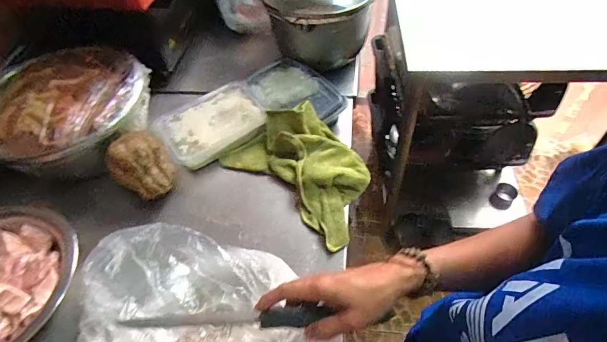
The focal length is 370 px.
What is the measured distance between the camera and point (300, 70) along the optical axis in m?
0.764

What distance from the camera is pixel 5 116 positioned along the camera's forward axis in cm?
59.6

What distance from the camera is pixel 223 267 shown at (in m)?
0.541

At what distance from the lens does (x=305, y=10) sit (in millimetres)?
709

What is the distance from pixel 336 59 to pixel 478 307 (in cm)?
64.5

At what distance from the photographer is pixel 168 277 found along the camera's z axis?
53.6 cm

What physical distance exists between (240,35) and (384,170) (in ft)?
2.678

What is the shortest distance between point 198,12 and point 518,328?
2.848 ft

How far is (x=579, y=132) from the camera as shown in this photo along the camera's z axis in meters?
1.651

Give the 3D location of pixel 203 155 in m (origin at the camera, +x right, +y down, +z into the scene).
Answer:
(-0.178, -0.027, 0.663)

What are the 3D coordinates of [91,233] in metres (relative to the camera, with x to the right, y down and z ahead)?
(-0.363, 0.107, 0.640)

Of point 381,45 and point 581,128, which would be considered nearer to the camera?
point 381,45

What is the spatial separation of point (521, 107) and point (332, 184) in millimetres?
995

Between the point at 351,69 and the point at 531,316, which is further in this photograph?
the point at 351,69

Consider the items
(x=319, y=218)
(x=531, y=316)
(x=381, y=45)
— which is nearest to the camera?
(x=531, y=316)

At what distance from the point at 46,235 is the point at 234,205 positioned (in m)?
0.282

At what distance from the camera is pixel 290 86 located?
74.5cm

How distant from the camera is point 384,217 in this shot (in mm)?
1538

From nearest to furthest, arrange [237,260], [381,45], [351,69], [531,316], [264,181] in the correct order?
[531,316], [237,260], [264,181], [351,69], [381,45]

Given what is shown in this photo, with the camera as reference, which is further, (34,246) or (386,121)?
(386,121)

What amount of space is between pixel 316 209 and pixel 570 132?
159.7 cm

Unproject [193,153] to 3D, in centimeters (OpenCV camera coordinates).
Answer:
(-19.5, -3.1, 65.9)

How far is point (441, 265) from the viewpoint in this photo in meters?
0.369
